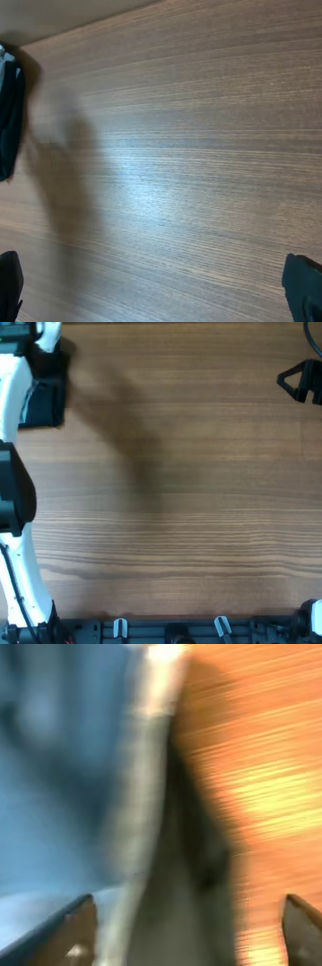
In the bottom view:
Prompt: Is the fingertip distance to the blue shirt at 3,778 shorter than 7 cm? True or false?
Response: false

